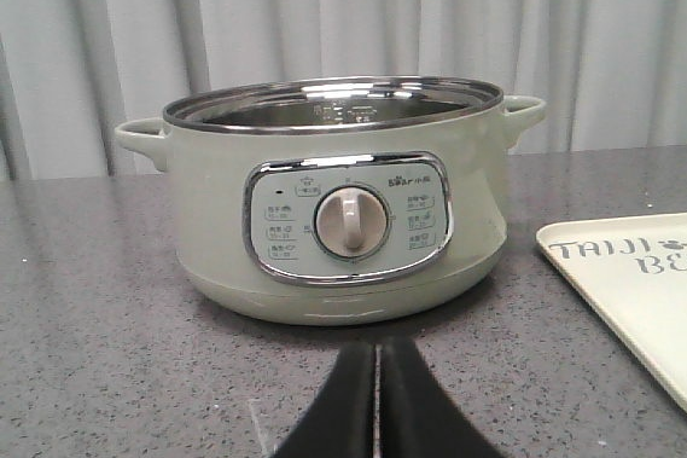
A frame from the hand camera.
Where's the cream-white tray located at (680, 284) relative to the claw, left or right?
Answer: right
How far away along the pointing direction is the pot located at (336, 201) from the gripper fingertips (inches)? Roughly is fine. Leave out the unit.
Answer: 8
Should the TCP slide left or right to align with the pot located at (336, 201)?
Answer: left
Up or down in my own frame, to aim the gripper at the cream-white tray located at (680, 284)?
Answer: down
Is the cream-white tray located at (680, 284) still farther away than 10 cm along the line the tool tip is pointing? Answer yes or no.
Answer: Yes.
